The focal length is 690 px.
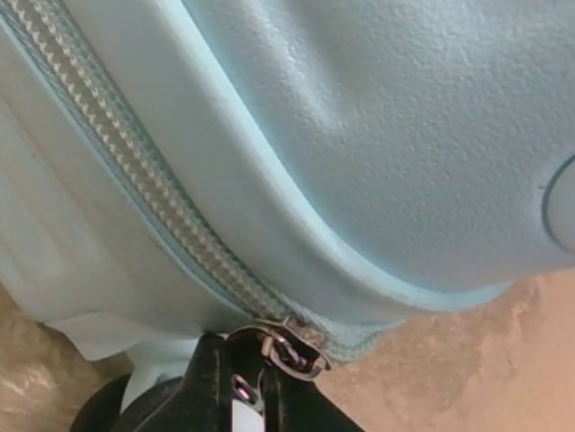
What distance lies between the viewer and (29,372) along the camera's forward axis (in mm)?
203

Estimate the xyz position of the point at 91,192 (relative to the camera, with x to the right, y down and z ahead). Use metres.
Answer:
(-0.033, -0.004, 0.115)

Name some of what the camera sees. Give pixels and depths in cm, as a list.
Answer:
- zipper track (82,115): 10.1 cm

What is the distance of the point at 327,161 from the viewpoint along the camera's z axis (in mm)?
87

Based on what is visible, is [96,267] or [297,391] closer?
[297,391]

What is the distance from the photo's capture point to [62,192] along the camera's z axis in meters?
0.126

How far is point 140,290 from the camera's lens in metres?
0.133

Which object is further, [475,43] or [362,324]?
[362,324]

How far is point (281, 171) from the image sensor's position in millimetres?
90

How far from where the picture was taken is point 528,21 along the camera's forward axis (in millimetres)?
69

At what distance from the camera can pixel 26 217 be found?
14.5 centimetres

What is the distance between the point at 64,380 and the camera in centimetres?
20.9

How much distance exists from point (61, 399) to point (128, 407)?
0.095 feet

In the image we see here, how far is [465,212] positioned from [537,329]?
1.005 ft

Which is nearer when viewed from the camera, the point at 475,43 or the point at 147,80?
the point at 475,43

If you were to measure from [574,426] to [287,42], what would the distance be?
1.132 ft

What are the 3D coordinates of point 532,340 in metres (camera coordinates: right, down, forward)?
(0.126, 0.064, 0.358)

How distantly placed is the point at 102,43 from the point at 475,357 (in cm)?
27.6
